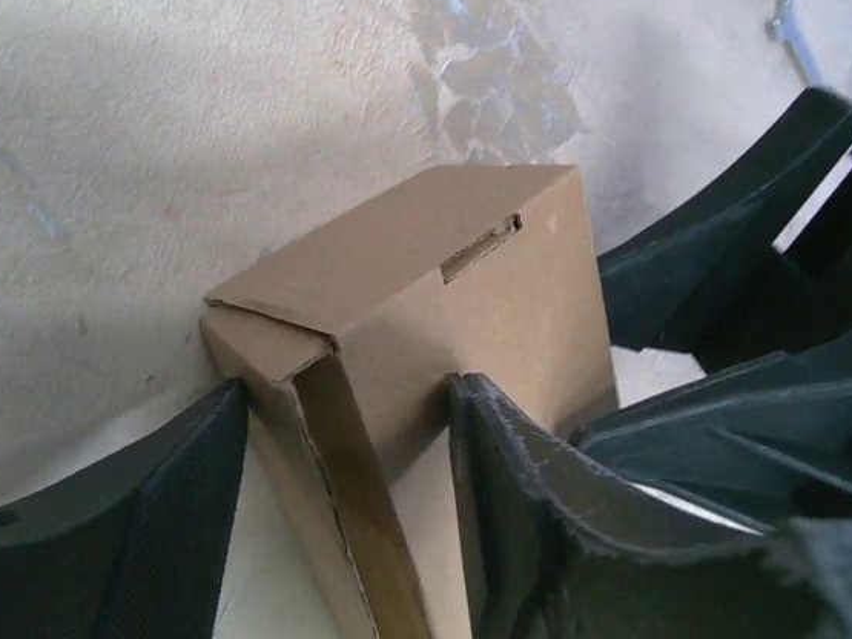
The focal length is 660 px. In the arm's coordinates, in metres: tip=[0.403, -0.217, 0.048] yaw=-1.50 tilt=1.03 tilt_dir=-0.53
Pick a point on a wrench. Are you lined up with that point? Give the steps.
Wrench: pixel (788, 23)
Where the gripper would land if lowered vertically: (357, 384)
Error right in the image ≈ 0.391 m
Error up in the image ≈ 0.176 m
Image right, in the arm's axes = (cos(yaw), sin(yaw)) = (cos(-1.50), sin(-1.50)) = (0.071, -0.997)
Image up, in the arm's axes = (-sin(yaw), cos(yaw)) = (0.997, 0.071)
Move = error right * image right + error up * image up = 0.391 * (0.071, -0.997) + 0.176 * (0.997, 0.071) = (0.203, -0.377) m
Goal = tip + move = (0.403, -0.217) + (0.203, -0.377) = (0.606, -0.594) m
Distance to move = sqrt(0.203^2 + (-0.377)^2) = 0.428 m
Lined up (within 0.02 m)? 0.428 >= 0.02, so no
